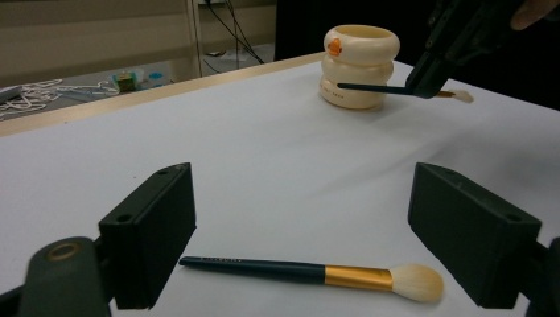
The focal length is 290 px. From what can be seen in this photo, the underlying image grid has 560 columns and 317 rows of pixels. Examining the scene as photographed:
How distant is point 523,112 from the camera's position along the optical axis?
437 millimetres

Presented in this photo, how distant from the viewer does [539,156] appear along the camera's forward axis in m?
0.346

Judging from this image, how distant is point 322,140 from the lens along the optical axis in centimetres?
35.4

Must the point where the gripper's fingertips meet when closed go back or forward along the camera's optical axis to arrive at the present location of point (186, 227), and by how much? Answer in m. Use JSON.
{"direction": "back", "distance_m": 0.023}

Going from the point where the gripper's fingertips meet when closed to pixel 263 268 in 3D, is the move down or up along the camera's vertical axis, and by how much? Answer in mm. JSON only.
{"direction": "down", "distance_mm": 70}

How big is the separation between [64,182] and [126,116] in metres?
0.135

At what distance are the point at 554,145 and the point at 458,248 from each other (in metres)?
0.418

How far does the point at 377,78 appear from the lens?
391 millimetres

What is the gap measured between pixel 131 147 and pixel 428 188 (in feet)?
1.060

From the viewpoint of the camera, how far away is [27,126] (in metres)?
0.384

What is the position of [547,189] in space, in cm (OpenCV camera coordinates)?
(27.9, 3.2, 29.6)

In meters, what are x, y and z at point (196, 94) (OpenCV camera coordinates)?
(-0.131, -0.100, 0.448)

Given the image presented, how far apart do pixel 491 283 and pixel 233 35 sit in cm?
187.8

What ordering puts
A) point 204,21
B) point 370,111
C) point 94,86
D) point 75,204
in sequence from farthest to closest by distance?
1. point 94,86
2. point 204,21
3. point 370,111
4. point 75,204

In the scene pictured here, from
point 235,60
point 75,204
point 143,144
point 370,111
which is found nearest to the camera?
point 75,204

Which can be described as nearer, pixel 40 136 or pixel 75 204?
pixel 75 204

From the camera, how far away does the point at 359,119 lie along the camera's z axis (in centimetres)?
40.2

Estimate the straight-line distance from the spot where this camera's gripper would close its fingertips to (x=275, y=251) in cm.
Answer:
12.8

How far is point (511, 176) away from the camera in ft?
1.027

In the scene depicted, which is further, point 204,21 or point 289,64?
point 204,21

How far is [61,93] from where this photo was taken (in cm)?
193.8

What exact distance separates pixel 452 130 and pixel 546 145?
0.111 m

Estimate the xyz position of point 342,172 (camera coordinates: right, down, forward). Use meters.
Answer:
(0.067, 0.015, 0.307)

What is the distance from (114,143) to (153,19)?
1.397 m

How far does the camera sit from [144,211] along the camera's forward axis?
6.7cm

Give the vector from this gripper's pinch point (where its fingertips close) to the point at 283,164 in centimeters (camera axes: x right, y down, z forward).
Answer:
(-0.6, -0.1, 20.0)

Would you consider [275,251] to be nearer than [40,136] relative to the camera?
Yes
